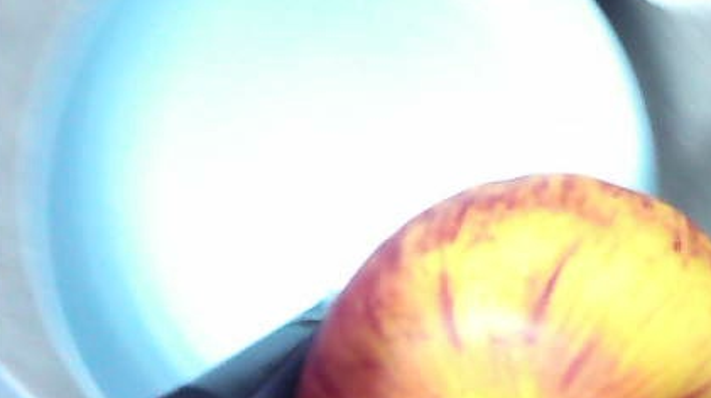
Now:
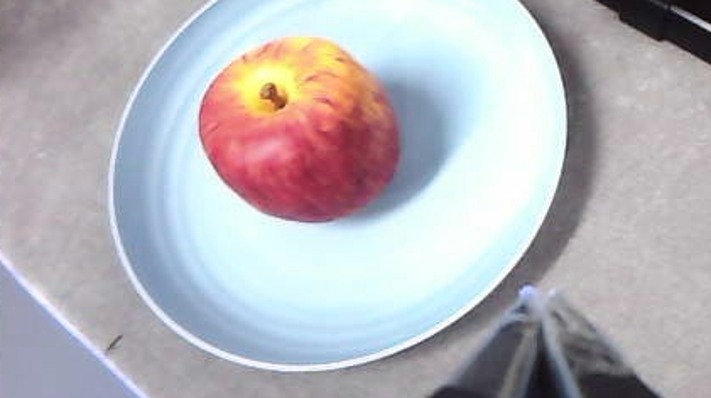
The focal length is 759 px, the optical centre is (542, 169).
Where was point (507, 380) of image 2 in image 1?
on the gripper
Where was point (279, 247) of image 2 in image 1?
[265, 315]
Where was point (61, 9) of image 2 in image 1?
out of view
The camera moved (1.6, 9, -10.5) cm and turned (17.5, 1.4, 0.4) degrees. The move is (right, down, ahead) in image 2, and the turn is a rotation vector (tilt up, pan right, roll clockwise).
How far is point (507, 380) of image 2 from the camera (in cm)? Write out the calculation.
Match in image 1: it moves with the camera, so can't triangulate
Estimated depth ≈ 9.9 cm
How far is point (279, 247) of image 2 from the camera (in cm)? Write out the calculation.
Match in image 1: (265, 315)
Lens distortion: small
With the camera's turn undone = (265, 315) rotated by (-17.5, -1.4, -0.4) degrees = (212, 585)
Shift in y = 585 - 247 = 338 px
Pixels from centre = 585 - 169 = 416 px
Depth = (focal length · move down - pixels from centre · move ahead) / shift = (759 · 9 - 416 · (-10.5)) / 338 = (6831 - (-4368)) / 338 = 11199 / 338 = 33.1 cm
